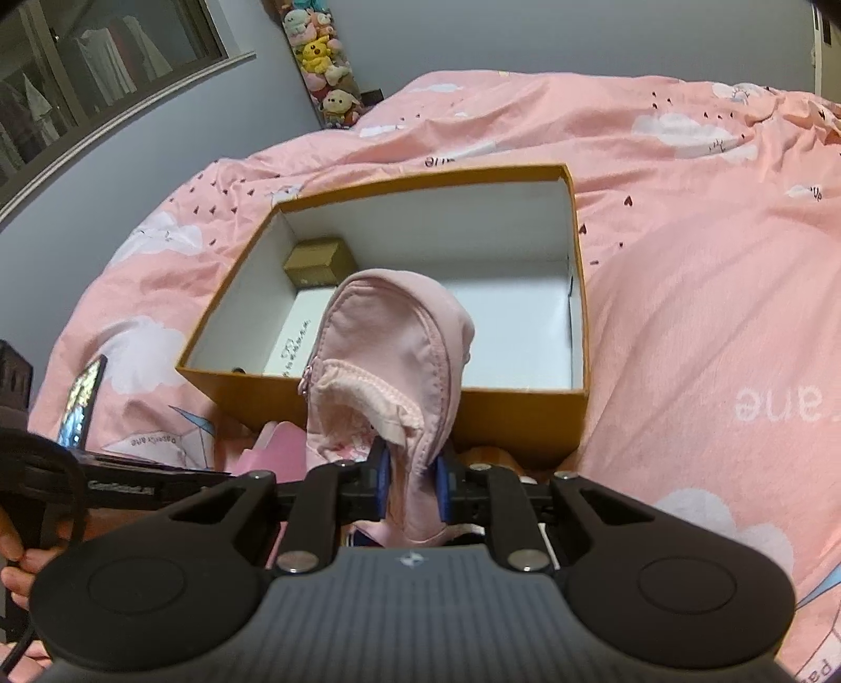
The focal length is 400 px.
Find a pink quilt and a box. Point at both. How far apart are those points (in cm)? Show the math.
Pink quilt: pixel (708, 190), depth ≈ 38.6 cm
Box: pixel (316, 261), depth ≈ 39.6 cm
Gap across the image ≈ 51.2 cm
Depth gap = 39.6 - 38.6 = 1.0 cm
Straight-line distance = √(gap across the image² + depth gap²) = √(51.2² + 1.0²) = 51.2 cm
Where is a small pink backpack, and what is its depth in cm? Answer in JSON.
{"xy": [389, 356], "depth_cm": 13.7}
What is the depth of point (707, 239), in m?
0.228
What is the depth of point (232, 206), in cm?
57.6
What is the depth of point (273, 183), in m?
0.578
